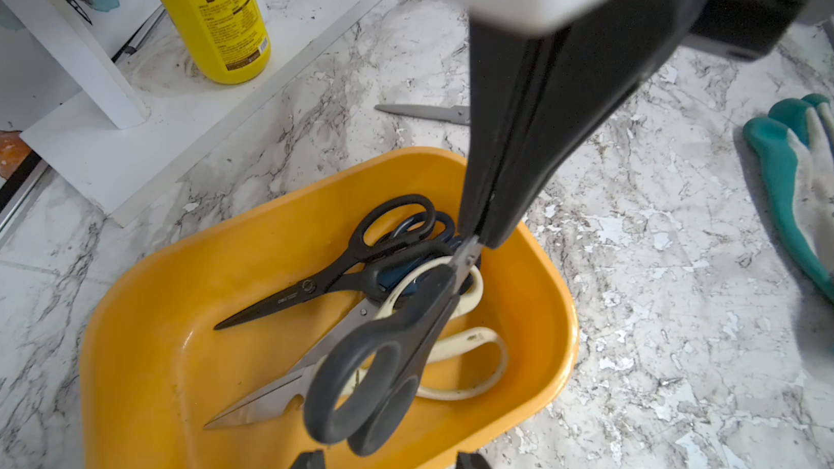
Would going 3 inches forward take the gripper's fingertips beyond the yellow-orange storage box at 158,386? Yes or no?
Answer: no
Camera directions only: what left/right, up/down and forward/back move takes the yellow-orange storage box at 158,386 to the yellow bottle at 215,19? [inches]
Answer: right by 0.0 inches, then up by 9.9 inches, then forward by 2.6 inches
